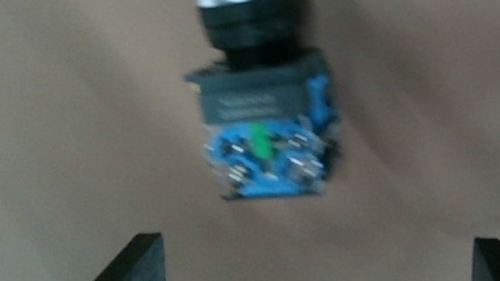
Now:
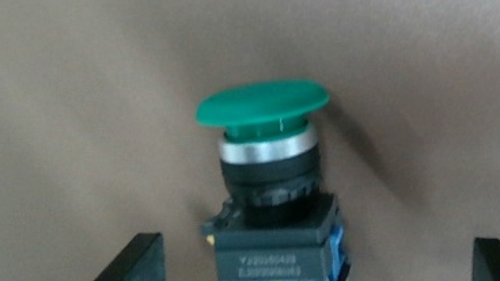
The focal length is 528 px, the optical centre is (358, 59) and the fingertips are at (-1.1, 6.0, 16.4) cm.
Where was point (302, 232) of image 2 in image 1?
[278, 71]
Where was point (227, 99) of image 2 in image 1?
out of view
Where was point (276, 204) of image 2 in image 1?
[252, 45]
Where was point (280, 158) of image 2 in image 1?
out of view
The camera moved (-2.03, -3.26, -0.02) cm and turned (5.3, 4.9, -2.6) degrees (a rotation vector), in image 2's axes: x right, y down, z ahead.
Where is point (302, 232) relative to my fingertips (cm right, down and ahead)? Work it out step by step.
Same point in image 1: (278, 71)
Lens distortion: small
Corrected for the turn = (278, 71) rotated by (-5.3, -4.9, 2.6) degrees = (229, 116)
Shift in y = 116 - 232 = -116 px
Pixels from centre = 116 - 59 = 57 px
Depth = (focal length * move down - pixels from centre * move ahead) / shift = (528 * (-3.26) - 57 * (-0.02)) / (-116) = (-1721.28 - (-1.14)) / (-116) = -1720.14 / (-116) = 14.8 cm
Right of the camera = (x - centre x) * depth / focal length = (302 - 358) * 14.8 / 528 = -1.6 cm
Down from the camera = (y - centre y) * depth / focal length = (232 - 59) * 14.8 / 528 = 4.8 cm
Offset = (right, down, depth) - fingertips = (-1.6, 4.8, 14.8) - (-1.1, 6.0, 16.4) = (-0.5, -1.2, -1.6) cm
Would the fingertips close on that exact spot? maybe
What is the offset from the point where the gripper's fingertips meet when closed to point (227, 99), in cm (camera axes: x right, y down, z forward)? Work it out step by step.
Same point in image 1: out of view, so can't triangulate
Estimated depth: about 14.9 cm
Right of the camera = (x - centre x) * depth / focal length = (227 - 358) * 14.9 / 528 = -3.7 cm
Down from the camera = (y - centre y) * depth / focal length = (99 - 59) * 14.9 / 528 = 1.1 cm
Offset = (right, down, depth) - fingertips = (-3.7, 1.1, 14.9) - (-1.1, 6.0, 16.4) = (-2.6, -4.9, -1.5) cm
Would the fingertips close on that exact spot? no
